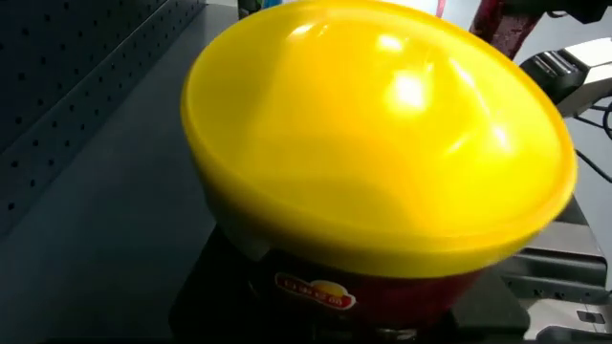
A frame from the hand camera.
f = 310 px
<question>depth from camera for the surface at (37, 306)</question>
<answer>221 mm.</answer>
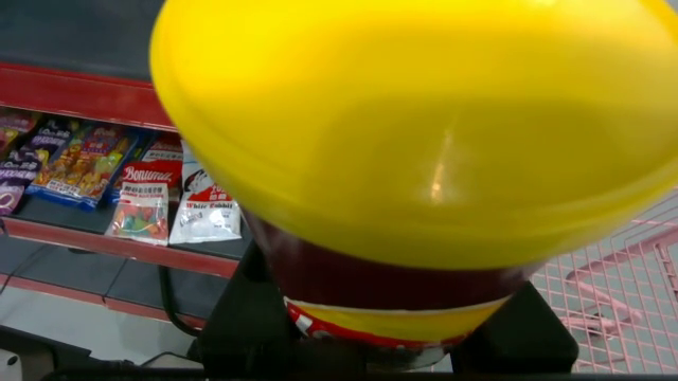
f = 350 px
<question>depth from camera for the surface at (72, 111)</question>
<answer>310 mm.</answer>
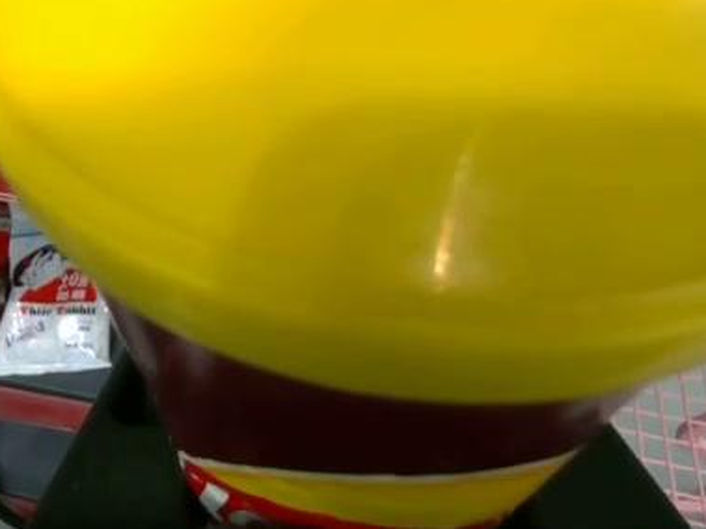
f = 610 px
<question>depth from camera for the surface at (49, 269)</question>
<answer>648 mm.</answer>
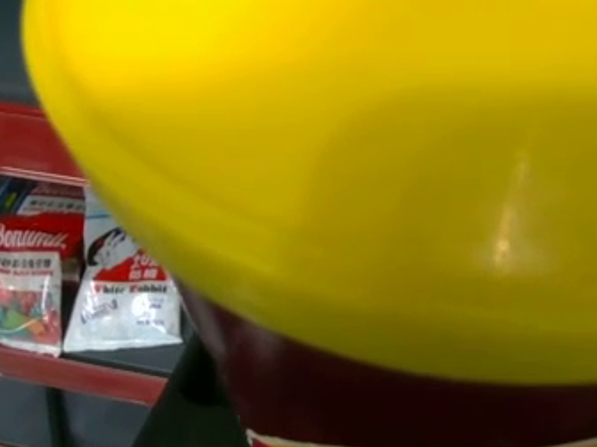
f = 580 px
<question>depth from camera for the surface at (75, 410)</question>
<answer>1038 mm.</answer>
